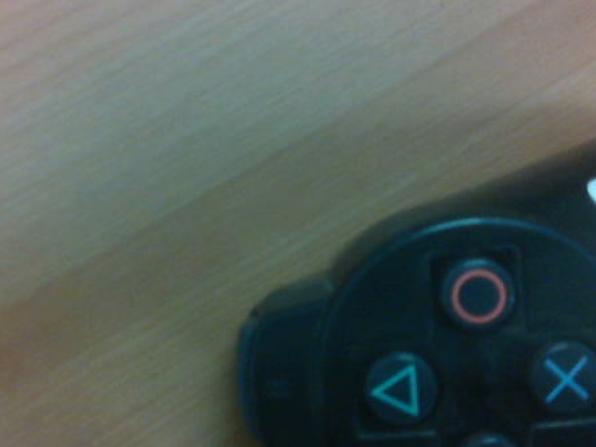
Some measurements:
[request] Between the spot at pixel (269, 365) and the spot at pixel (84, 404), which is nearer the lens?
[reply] The spot at pixel (269, 365)
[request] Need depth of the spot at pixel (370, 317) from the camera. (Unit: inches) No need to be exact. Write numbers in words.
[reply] Seven inches
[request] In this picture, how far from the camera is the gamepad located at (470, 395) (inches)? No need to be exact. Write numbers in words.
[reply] Seven inches
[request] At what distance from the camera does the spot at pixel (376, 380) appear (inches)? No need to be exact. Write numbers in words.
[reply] Seven inches
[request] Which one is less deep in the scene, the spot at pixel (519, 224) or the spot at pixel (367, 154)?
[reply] The spot at pixel (519, 224)
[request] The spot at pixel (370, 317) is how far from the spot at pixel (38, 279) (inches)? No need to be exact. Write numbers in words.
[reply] Four inches
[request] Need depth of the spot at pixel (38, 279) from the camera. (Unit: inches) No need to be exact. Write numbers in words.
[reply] Nine inches
